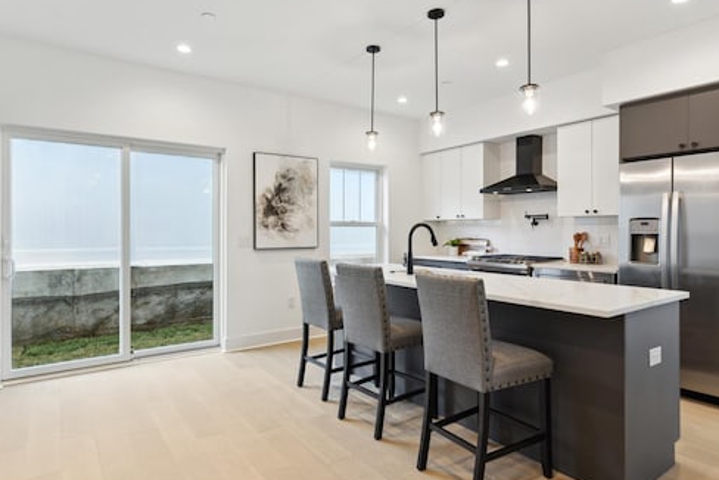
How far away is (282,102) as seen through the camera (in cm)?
484

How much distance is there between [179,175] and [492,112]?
351 cm

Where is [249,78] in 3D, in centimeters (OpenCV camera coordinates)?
(-110, -162, 440)

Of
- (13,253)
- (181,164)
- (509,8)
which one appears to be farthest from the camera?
(181,164)

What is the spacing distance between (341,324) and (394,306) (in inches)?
16.5

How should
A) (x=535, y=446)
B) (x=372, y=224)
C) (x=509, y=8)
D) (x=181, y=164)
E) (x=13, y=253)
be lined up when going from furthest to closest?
(x=372, y=224) > (x=181, y=164) > (x=13, y=253) > (x=509, y=8) > (x=535, y=446)

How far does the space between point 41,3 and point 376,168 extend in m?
3.74

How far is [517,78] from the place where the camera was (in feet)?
14.3

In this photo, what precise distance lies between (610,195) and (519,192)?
1.02 meters

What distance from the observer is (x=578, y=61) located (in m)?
3.91

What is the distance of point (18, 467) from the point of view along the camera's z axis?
93.4 inches

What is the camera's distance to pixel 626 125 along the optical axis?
3.62 metres

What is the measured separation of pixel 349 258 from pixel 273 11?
3.17 metres

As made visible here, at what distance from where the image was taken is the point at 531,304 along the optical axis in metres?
2.09

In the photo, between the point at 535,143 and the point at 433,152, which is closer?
the point at 535,143

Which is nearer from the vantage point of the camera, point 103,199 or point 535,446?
point 535,446

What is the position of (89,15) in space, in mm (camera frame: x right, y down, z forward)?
(-1911, -1590, 3094)

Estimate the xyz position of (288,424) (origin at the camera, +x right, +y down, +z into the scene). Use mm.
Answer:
(-456, 1176, 2883)

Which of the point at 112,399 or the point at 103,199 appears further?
the point at 103,199

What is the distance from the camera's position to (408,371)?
3.19m

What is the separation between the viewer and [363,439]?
2.68 meters

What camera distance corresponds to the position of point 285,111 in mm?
4863

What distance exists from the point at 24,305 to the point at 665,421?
15.0 feet
